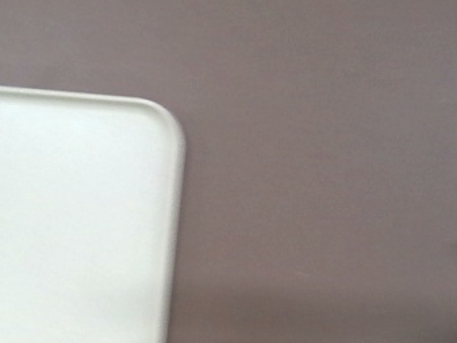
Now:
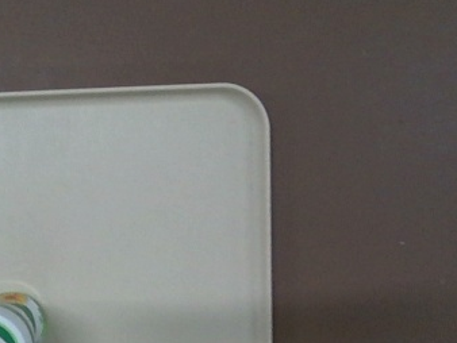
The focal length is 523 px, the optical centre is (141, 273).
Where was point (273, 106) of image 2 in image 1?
[190, 125]
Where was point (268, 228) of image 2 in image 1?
[172, 242]
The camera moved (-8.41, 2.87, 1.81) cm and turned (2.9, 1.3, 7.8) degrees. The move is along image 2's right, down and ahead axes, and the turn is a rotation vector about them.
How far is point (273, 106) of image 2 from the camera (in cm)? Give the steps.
Match in image 1: (190, 125)
Lens distortion: small
Corrected for the turn = (190, 125) rotated by (-2.9, -1.3, -7.8) degrees = (159, 149)
Disparity in x = 159 - 273 = -114 px
Pixels from centre = 159 - 141 = 18 px
Depth = (focal length * move right - pixels from centre * move ahead) / disparity = (523 * (-8.41) - 18 * 1.81) / (-114) = (-4398.43 - 32.58) / (-114) = -4431.01 / (-114) = 38.9 cm
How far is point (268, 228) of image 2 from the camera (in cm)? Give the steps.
Match in image 1: (172, 242)
Lens distortion: small
Corrected for the turn = (172, 242) rotated by (-2.9, -1.3, -7.8) degrees = (157, 265)
Disparity in x = 157 - 268 = -111 px
Pixels from centre = 157 - 141 = 16 px
Depth = (focal length * move right - pixels from centre * move ahead) / disparity = (523 * (-8.41) - 16 * 1.81) / (-111) = (-4398.43 - 28.96) / (-111) = -4427.39 / (-111) = 39.9 cm
